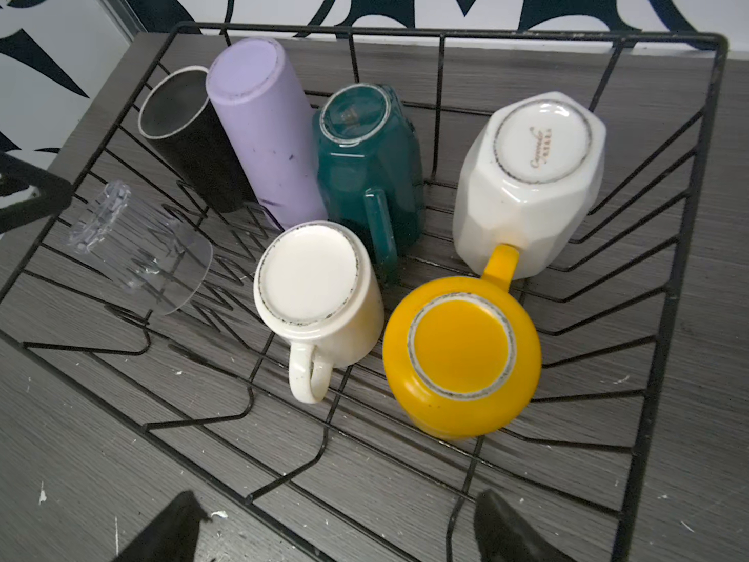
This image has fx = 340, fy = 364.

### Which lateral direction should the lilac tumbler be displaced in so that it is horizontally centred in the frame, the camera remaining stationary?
right

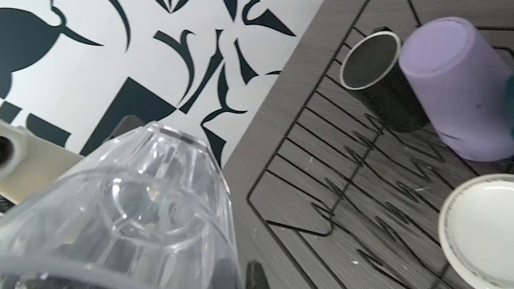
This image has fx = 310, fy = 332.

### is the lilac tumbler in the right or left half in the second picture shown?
right

